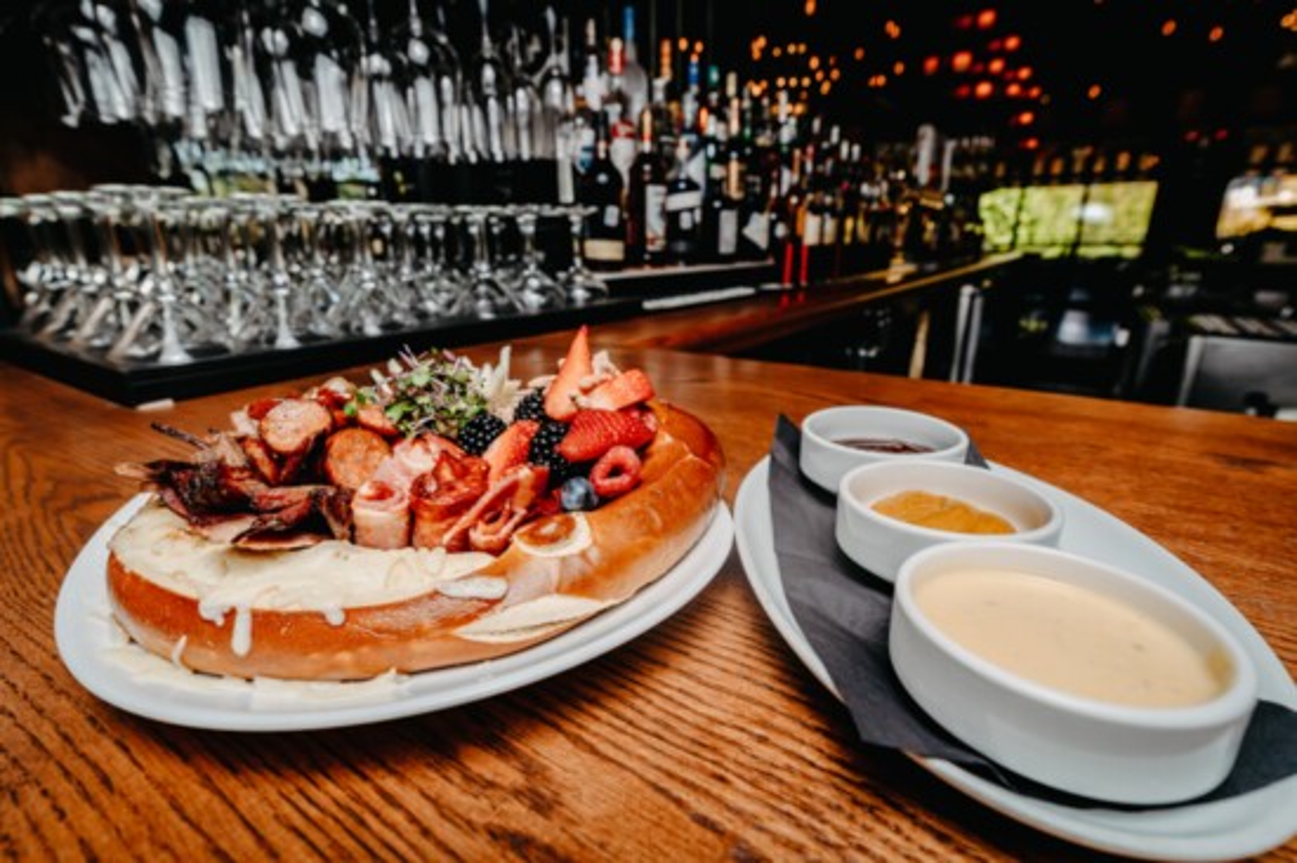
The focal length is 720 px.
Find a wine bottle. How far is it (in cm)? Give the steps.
Location: (647, 199)
Opposite edges: (647, 265), (649, 109)
Apparent size = √((649 − 647)² + (265 − 109)²) = 156 px
True size ≈ 26.7 cm
Depth = focal length × true size ÷ apparent size = 720 × 26.7 ÷ 156 = 123.2 cm
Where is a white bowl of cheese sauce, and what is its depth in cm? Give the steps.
Location: (1069, 670)
Opposite edges: (894, 600), (1239, 741)
Apparent size = √((1239 − 894)² + (741 − 600)²) = 373 px
True size ≈ 11.9 cm
Depth = focal length × true size ÷ apparent size = 720 × 11.9 ÷ 373 = 23.0 cm
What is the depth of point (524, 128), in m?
1.035
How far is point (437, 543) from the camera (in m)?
0.279
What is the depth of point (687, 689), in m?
0.274
